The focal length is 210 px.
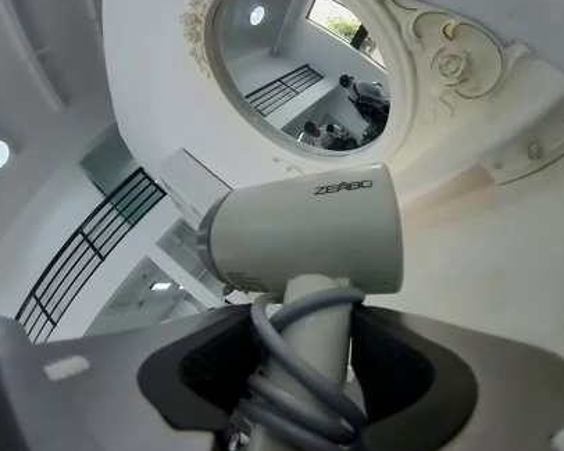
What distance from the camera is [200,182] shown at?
1.331 metres

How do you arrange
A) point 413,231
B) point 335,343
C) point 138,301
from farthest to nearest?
point 138,301 → point 413,231 → point 335,343

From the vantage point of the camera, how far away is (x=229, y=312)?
9.8cm

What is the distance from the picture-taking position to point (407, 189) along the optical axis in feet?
1.292

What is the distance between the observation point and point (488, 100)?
21.4 centimetres

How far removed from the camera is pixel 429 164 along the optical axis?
0.344 metres

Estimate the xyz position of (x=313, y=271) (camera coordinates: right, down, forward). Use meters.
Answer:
(0.015, 0.023, 0.101)

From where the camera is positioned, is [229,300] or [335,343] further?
[229,300]

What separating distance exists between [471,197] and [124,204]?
440.3cm

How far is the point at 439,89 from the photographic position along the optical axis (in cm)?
26.1

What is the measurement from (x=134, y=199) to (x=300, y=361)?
4233 millimetres

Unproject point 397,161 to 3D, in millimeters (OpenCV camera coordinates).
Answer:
(275, -149, 436)

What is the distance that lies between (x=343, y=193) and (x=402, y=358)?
74mm

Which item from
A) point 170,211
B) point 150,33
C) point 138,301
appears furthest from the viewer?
point 138,301

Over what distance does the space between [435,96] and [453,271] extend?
12.15 inches

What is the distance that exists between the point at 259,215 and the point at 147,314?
222.37 inches

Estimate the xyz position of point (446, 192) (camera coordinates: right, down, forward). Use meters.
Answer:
(0.339, -0.062, 0.352)

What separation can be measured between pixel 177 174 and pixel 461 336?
1.515 metres

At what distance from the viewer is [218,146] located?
3.102ft

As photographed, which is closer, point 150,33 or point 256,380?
point 256,380

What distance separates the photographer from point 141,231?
310.2 cm

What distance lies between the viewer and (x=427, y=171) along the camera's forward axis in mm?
345

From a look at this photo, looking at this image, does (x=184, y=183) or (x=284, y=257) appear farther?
(x=184, y=183)
